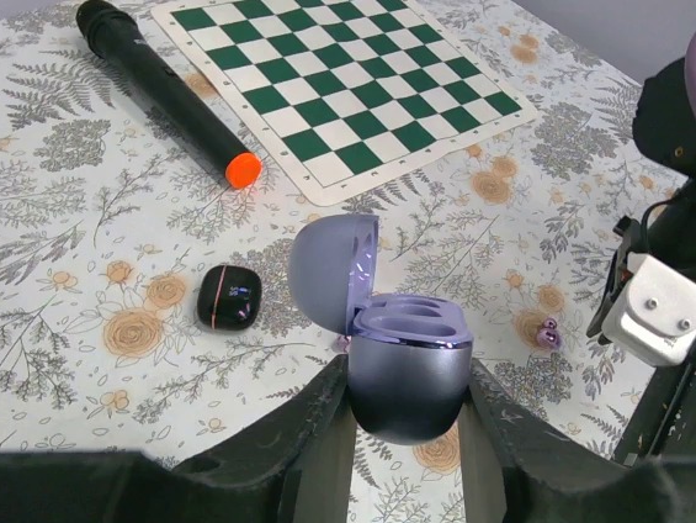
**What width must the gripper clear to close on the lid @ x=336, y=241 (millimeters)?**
18 millimeters.

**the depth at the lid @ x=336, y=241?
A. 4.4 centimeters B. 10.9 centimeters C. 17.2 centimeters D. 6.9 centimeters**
B.

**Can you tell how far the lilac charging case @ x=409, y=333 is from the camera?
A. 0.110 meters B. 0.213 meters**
A.

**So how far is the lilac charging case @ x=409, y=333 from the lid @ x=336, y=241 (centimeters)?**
2.4 centimeters.

